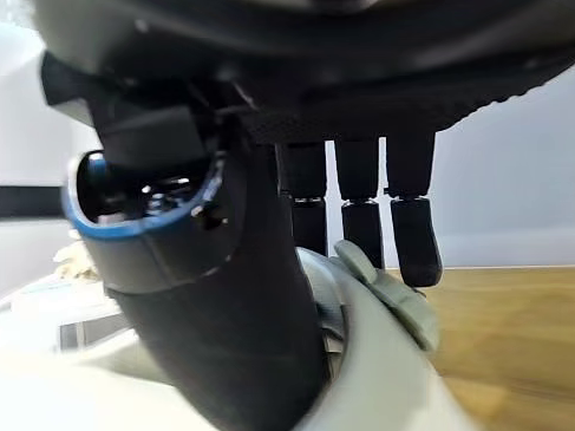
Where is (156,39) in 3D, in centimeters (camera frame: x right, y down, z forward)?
(-1.9, -2.6, 5.5)

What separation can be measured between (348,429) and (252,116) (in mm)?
74

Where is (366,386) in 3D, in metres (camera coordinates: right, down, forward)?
(0.020, 0.043, 0.088)

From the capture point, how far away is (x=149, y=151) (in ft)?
0.206

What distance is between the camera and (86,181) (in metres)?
0.067

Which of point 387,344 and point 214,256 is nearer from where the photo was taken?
point 214,256

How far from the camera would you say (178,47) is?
0.181ft

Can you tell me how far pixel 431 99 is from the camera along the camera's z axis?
0.210 ft

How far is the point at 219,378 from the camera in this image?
77 mm

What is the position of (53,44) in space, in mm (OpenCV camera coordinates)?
(-37, -27, 62)

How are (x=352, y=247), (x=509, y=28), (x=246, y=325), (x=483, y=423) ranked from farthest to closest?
(x=483, y=423), (x=352, y=247), (x=246, y=325), (x=509, y=28)

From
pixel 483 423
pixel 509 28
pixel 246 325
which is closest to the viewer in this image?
pixel 509 28

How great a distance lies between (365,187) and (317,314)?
0.068 metres

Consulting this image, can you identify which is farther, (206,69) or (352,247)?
(352,247)

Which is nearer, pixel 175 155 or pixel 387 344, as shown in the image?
pixel 175 155

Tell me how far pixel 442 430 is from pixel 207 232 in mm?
90

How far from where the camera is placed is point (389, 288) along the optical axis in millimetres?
119

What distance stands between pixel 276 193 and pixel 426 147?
3.13 inches

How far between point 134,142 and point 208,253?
0.86 inches

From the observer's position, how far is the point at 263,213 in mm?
71

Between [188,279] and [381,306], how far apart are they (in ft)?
0.224

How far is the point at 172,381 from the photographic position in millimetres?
86

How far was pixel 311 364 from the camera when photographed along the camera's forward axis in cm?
8.4
